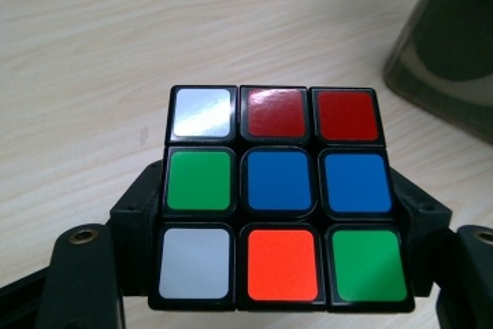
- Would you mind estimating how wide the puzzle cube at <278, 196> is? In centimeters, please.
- 6.0 cm
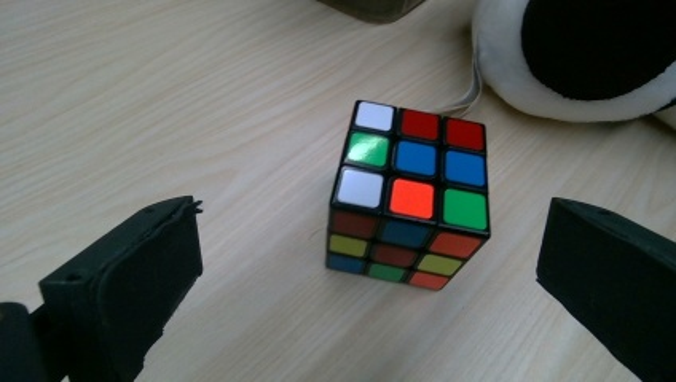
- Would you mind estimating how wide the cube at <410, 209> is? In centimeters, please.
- 5.5 cm
